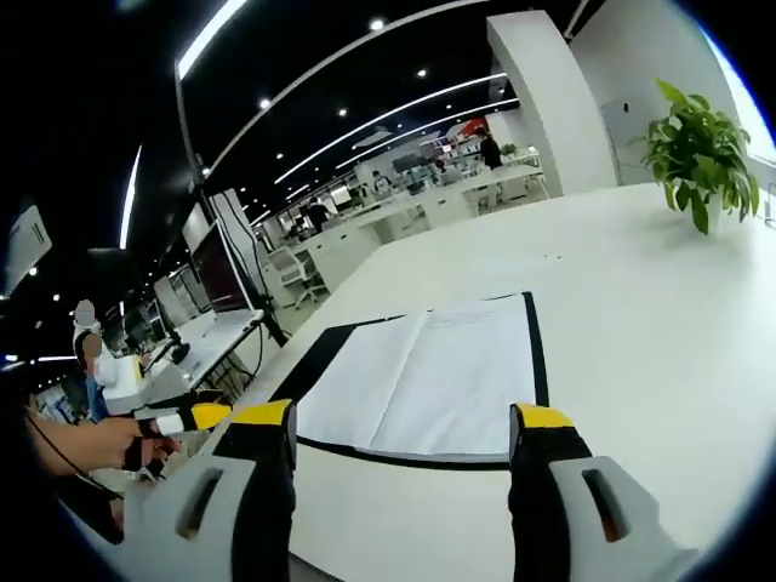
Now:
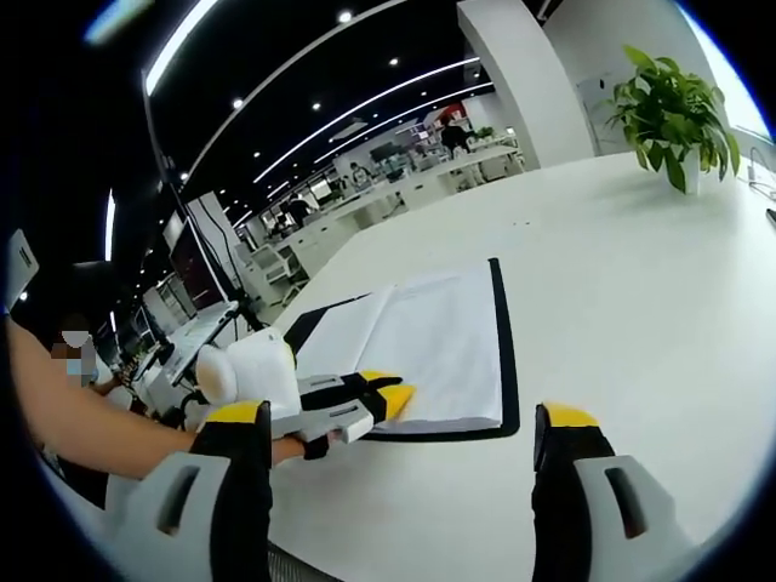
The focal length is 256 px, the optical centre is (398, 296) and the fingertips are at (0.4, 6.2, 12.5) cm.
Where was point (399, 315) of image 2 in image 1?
[435, 344]
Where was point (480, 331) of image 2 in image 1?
[517, 367]
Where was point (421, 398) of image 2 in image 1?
[460, 428]
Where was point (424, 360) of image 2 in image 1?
[463, 392]
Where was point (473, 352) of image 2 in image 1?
[511, 388]
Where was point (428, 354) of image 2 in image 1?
[466, 387]
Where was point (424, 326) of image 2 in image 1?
[461, 358]
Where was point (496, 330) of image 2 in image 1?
[532, 366]
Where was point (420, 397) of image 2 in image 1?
[459, 427]
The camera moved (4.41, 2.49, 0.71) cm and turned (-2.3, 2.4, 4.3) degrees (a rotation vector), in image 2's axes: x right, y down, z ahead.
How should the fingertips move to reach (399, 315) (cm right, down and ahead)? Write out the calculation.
Same point in image 1: (435, 344)
Lens distortion: small
Without the rotation = (435, 344) rotated by (2.3, -2.4, -4.3) degrees = (427, 331)
Parallax in x = 427 - 399 = 28 px
Pixels from centre = 427 - 398 = 29 px
Depth = (focal length · move right - pixels from centre · move ahead) / parallax = (256 · 4.41 - 29 · 0.71) / 28 = (1128.96 - 20.59) / 28 = 1108.37 / 28 = 39.6 cm
Right of the camera = (x - centre x) · depth / focal length = (399 - 398) · 39.6 / 256 = 0.2 cm
Down from the camera = (y - centre y) · depth / focal length = (315 - 296) · 39.6 / 256 = 2.9 cm
Offset = (right, down, depth) - fingertips = (0.2, 2.9, 39.6) - (0.4, 6.2, 12.5) = (-0.2, -3.3, 27.1) cm
Between the fingers? no
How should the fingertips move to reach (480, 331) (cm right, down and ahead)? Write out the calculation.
Same point in image 1: (517, 367)
Lens distortion: too large to triangulate
Depth by eye ≈ 28.2 cm
Right of the camera ≈ 9.4 cm
Down from the camera ≈ 4.0 cm
Offset = (right, down, depth) - fingertips = (9.4, 4.0, 28.2) - (0.4, 6.2, 12.5) = (9.0, -2.2, 15.7) cm
Between the fingers? no
